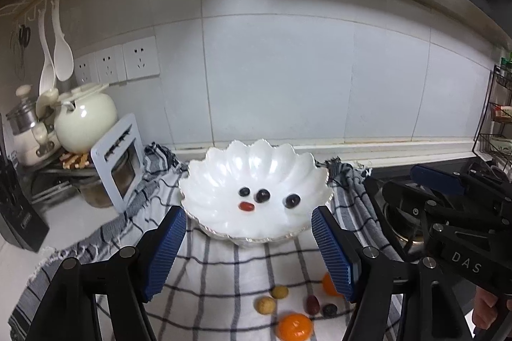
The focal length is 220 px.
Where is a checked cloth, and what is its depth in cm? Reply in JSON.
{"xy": [215, 283], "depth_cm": 28.4}
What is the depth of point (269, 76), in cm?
45.3
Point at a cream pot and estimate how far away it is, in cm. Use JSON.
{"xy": [85, 120], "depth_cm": 33.8}
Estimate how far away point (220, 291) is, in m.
0.273
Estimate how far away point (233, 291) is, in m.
0.273
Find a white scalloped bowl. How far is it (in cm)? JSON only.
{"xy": [215, 173], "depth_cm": 47.0}
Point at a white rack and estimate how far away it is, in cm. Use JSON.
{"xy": [117, 159], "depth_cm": 38.3}
